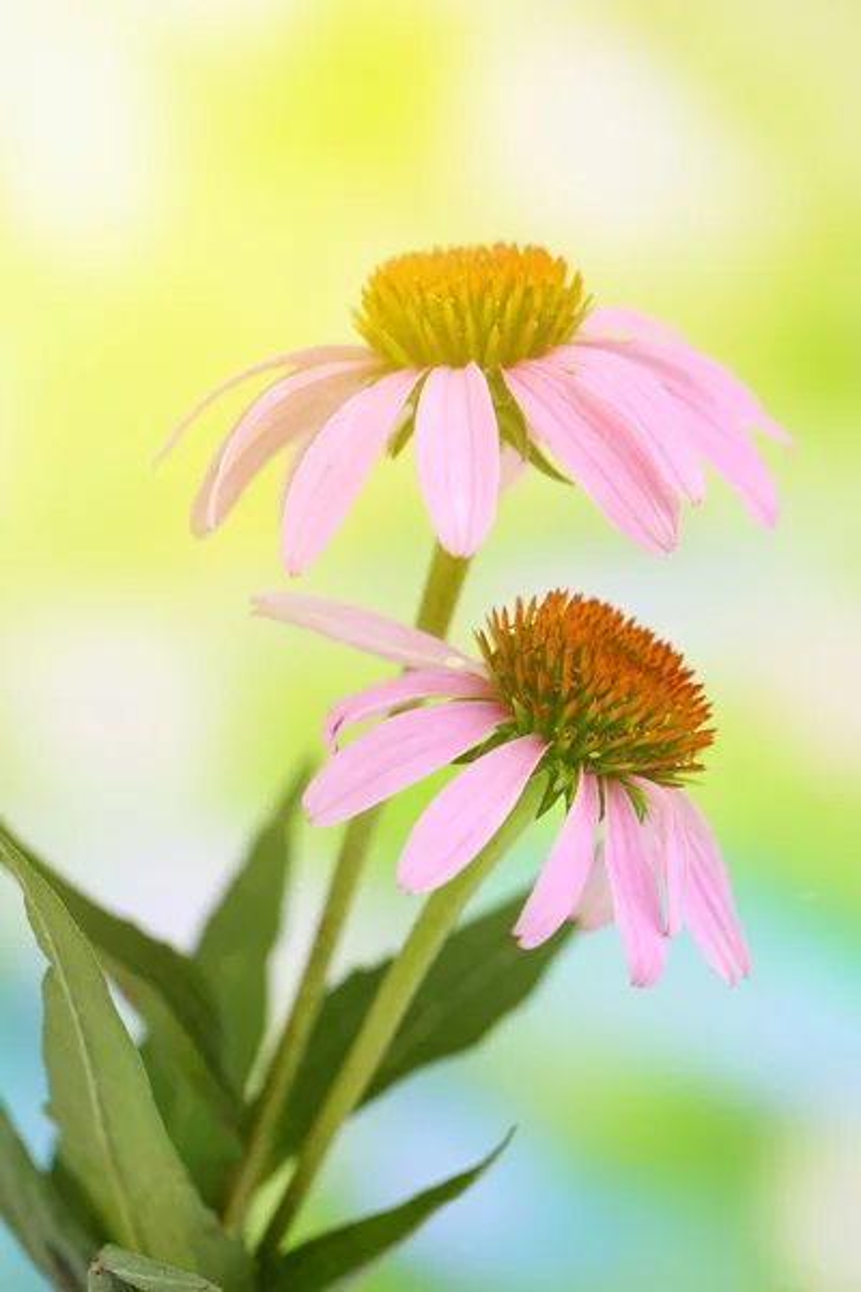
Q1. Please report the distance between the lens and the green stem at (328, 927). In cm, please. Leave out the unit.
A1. 36.0

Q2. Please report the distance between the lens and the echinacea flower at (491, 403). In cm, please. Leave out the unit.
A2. 32.8

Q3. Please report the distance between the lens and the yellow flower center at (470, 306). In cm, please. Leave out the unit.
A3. 34.4

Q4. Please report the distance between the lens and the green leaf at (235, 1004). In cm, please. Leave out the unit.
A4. 42.4

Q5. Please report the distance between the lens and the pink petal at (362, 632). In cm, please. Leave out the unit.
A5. 33.7

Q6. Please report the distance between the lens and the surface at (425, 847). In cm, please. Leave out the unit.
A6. 31.2

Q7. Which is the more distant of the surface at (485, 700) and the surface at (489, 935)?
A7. surface at (489, 935)

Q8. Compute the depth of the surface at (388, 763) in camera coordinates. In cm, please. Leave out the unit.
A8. 31.9

